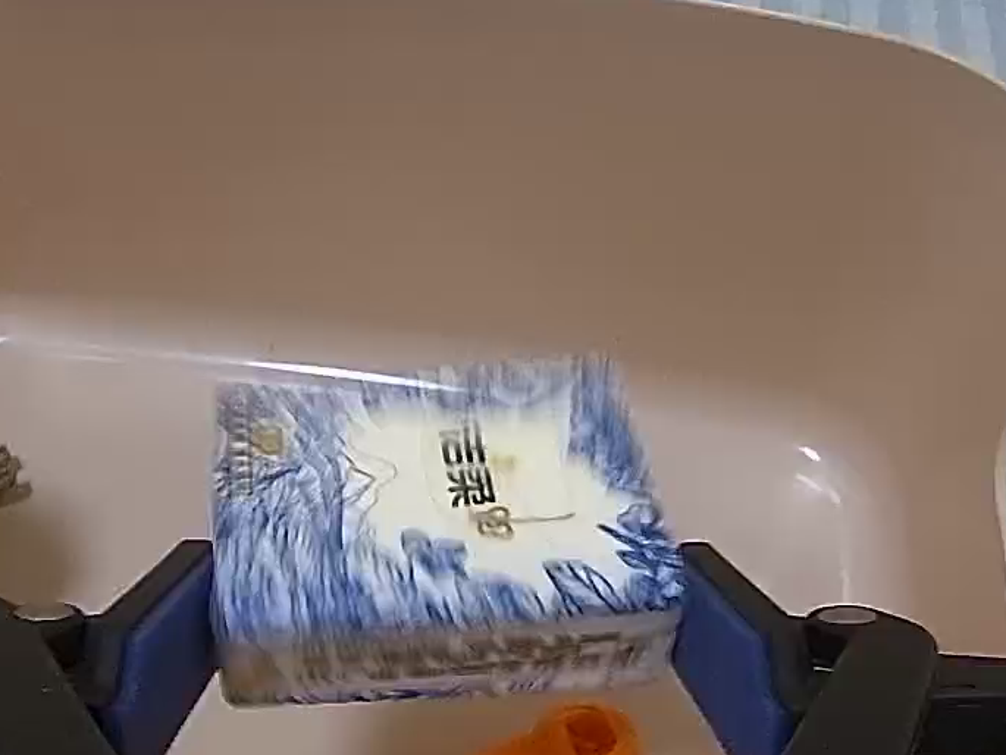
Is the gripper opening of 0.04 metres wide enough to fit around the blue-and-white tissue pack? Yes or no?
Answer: No
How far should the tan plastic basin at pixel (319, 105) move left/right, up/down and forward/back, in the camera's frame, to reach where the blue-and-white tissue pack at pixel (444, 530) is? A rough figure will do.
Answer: Right by 0.03 metres / down by 0.07 metres / back by 0.12 metres
